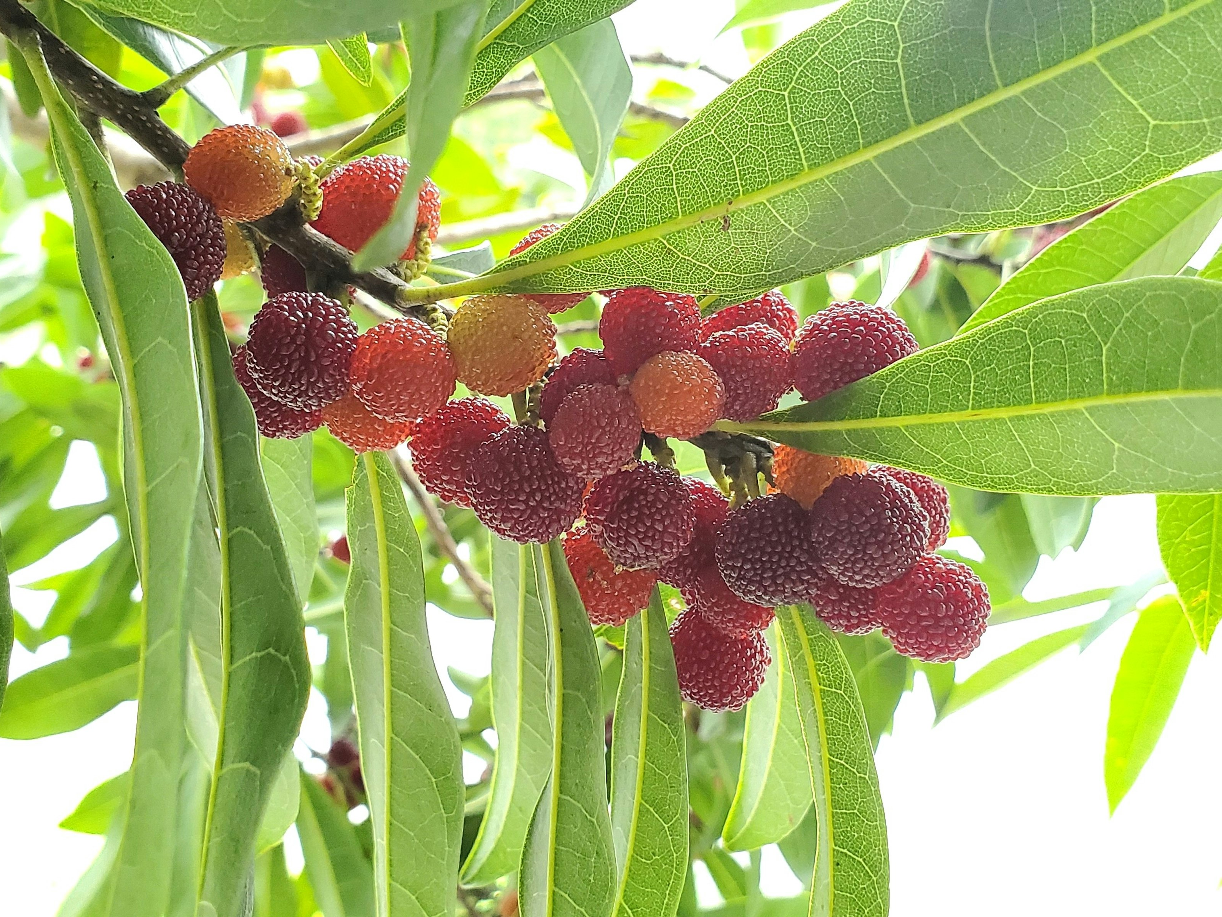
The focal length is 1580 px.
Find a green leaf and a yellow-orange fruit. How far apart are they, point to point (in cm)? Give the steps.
Green leaf: pixel (247, 628), depth ≈ 18.9 cm
Yellow-orange fruit: pixel (241, 172), depth ≈ 21.6 cm
Offset in the image plane ≈ 6.0 cm
Depth offset = 21.6 − 18.9 = 2.7 cm
Straight-line distance = √(offset in the image plane² + depth offset²) = √(6.0² + 2.7²) = 6.6 cm
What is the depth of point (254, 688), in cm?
18.6
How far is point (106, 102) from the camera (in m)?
0.219
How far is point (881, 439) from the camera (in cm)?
20.5
